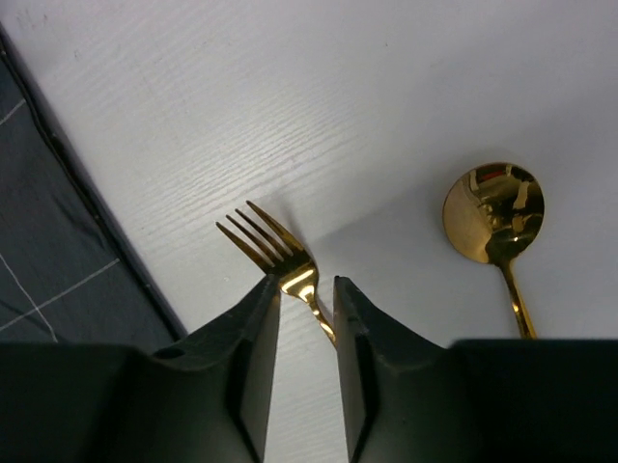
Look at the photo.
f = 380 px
[request] what's the side-to-side gap from the fingers to the gold fork
Answer in mm. A rough figure will do.
[reply] 7 mm to the left.
[request] In gripper-forward terms, how far away is the gold spoon from the tips?
A: 15 mm
B: 26 mm
C: 9 mm
[reply] B
[request] How far forward, along the gripper's axis, is the gold fork from the tips of the jaws?
A: 43 mm
B: 15 mm
C: 26 mm
D: 9 mm
[reply] C
[request] Is the tool tip left of the gold spoon?
A: Yes
B: No
[reply] A
